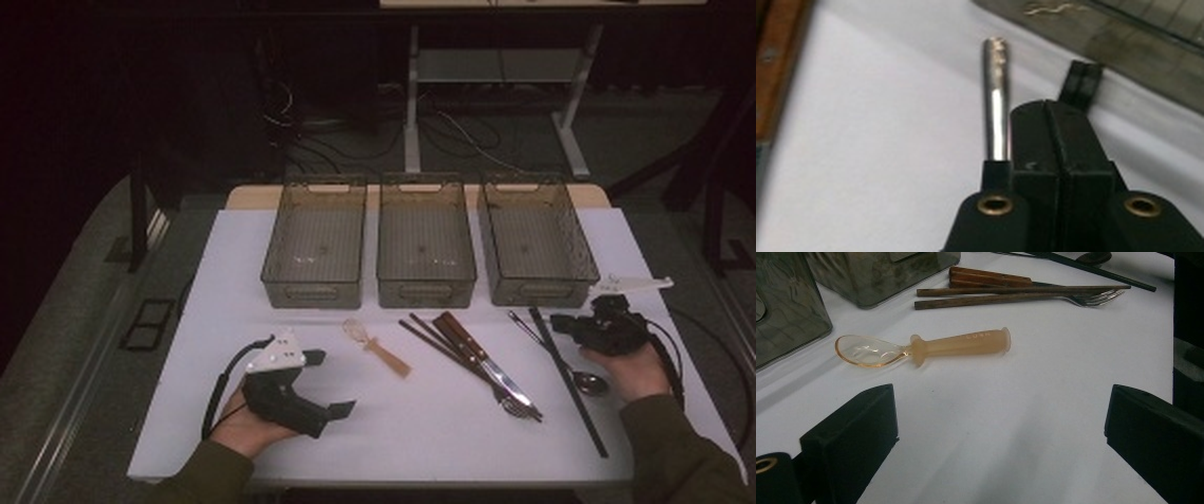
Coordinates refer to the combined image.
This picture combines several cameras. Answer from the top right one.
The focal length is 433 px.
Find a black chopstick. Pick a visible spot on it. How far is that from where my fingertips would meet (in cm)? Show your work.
Where the fingertips would meet: pixel (1033, 128), depth: about 11.2 cm
Black chopstick: pixel (1082, 80), depth: about 15.4 cm
Ahead = object depth - fingertip depth = 15.4 - 11.2 = 4.2 cm
Right of the fingertips: about 2.1 cm
Down from the fingertips: about -1.5 cm
Distance = sqrt(ahead^2 + right^2 + down^2) = sqrt(4.2^2 + 2.1^2 + (-1.5)^2) = 4.9 cm
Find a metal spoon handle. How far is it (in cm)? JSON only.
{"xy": [994, 98], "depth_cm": 16.1}
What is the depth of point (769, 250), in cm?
14.3
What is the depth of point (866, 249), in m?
0.138
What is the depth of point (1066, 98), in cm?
15.5
